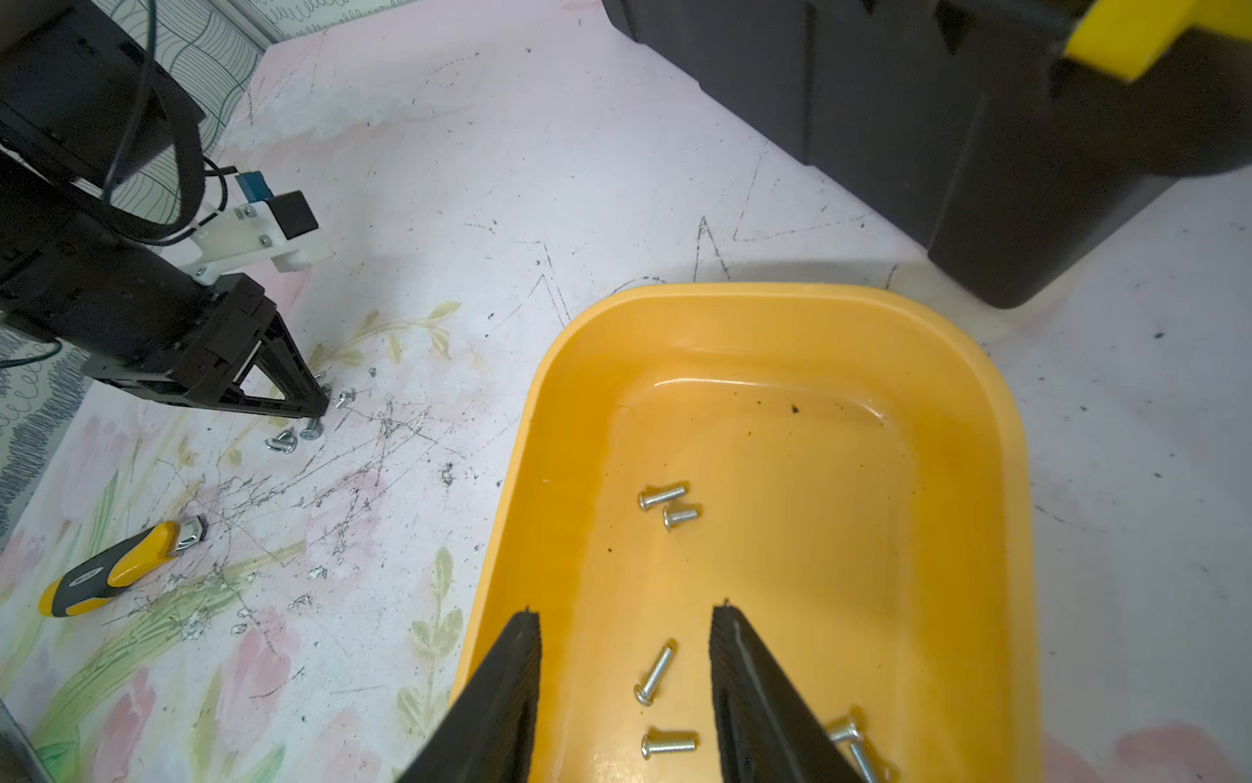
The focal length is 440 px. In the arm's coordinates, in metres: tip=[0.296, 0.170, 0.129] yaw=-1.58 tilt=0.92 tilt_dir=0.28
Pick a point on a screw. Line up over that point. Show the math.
Screw: pixel (645, 689)
Where the gripper would land: (710, 609)
Error right in the image ~ -0.029 m
Error up in the image ~ -0.029 m
Image right, in the arm's axes = (cos(yaw), sin(yaw)) = (cos(-1.58), sin(-1.58)) = (-0.009, -1.000)
Image up, in the arm's axes = (-sin(yaw), cos(yaw)) = (1.000, -0.009)
Move = error right * image right + error up * image up = -0.029 * (-0.009, -1.000) + (-0.029) * (1.000, -0.009) = (-0.029, 0.029) m
New position = tip + move = (0.296, 0.170) + (-0.029, 0.029) = (0.267, 0.199) m
Length of the move = sqrt((-0.029)**2 + 0.029**2) = 0.041 m
Already lined up (within 0.02 m)? 0.041 >= 0.02, so no
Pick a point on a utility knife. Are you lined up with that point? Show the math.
Utility knife: pixel (145, 552)
Where the gripper would land: (710, 609)
Error right in the image ~ -0.423 m
Error up in the image ~ 0.026 m
Image right, in the arm's axes = (cos(yaw), sin(yaw)) = (cos(-1.58), sin(-1.58)) = (-0.009, -1.000)
Image up, in the arm's axes = (-sin(yaw), cos(yaw)) = (1.000, -0.009)
Move = error right * image right + error up * image up = -0.423 * (-0.009, -1.000) + 0.026 * (1.000, -0.009) = (0.030, 0.423) m
New position = tip + move = (0.296, 0.170) + (0.030, 0.423) = (0.326, 0.593) m
Length of the move = sqrt(0.030**2 + 0.423**2) = 0.424 m
Lined up (within 0.02 m)? 0.424 >= 0.02, so no
